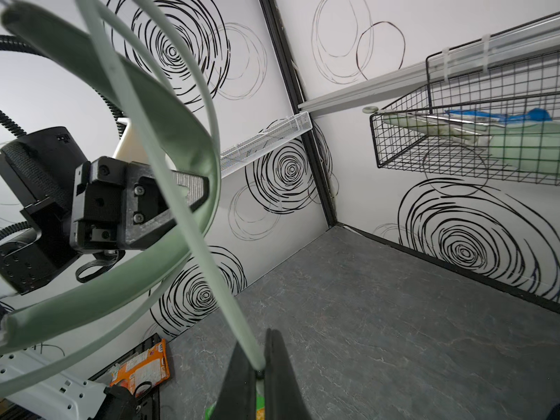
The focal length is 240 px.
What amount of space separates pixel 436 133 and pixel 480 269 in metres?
0.414

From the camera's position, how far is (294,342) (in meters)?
0.548

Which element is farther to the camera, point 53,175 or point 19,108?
point 19,108

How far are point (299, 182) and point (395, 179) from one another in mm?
321

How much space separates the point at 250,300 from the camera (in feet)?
2.336

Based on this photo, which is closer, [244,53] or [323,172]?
[244,53]

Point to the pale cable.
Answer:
[234, 312]

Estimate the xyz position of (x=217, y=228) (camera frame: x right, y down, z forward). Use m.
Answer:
(-0.210, 0.056, 0.761)

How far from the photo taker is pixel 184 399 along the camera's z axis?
51.3cm

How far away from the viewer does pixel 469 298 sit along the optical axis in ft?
1.678

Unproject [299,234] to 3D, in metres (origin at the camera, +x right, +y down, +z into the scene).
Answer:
(0.070, 0.088, 0.917)

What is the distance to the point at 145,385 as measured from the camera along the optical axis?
53.7 cm

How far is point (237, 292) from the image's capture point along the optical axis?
83.4 centimetres

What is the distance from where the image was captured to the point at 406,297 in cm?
55.6

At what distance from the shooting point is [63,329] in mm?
111

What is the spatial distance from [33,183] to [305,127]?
63.9cm

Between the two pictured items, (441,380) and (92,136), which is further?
(92,136)

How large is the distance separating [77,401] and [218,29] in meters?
0.847
